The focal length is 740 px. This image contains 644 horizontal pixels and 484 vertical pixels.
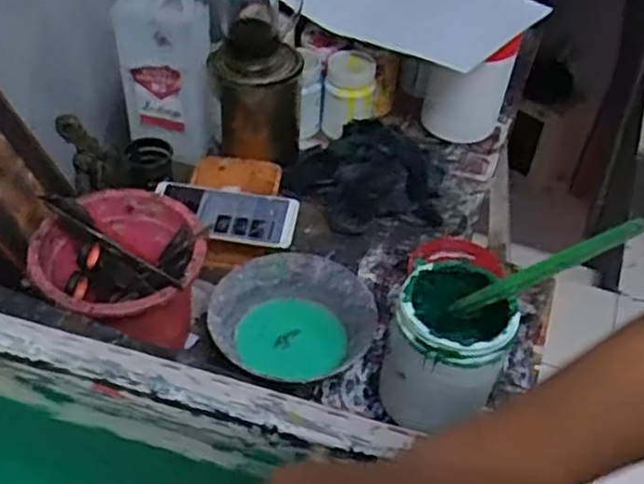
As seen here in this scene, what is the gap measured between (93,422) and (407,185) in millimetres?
518

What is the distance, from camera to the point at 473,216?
91.4 cm

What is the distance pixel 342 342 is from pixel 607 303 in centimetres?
132.5

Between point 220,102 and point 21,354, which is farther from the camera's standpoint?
point 220,102

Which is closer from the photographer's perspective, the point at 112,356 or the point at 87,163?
the point at 112,356

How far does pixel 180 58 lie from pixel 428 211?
0.33 meters

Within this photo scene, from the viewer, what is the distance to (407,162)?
0.89 meters

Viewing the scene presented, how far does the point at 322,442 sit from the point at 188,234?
0.31 meters

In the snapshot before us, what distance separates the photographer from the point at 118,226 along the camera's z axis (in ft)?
2.33

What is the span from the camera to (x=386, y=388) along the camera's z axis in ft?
2.21

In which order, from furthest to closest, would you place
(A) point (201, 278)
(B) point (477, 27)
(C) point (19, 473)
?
(B) point (477, 27), (A) point (201, 278), (C) point (19, 473)

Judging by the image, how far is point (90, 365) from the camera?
454 millimetres

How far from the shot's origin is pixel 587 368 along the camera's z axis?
0.35 m

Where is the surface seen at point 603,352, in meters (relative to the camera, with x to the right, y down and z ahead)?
(0.132, 0.053, 0.349)

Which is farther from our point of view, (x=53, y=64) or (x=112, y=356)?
(x=53, y=64)

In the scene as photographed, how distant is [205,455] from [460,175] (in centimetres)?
59.9

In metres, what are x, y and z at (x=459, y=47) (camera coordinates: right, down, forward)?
(0.198, -0.279, 1.116)

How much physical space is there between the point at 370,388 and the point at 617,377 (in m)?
0.39

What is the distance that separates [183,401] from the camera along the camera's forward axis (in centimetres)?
43.8

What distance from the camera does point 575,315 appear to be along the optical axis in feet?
6.00

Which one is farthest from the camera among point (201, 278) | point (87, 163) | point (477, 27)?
point (477, 27)

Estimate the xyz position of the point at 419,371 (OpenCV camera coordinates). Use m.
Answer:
(0.081, 0.108, 0.611)

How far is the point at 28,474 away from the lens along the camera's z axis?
430mm
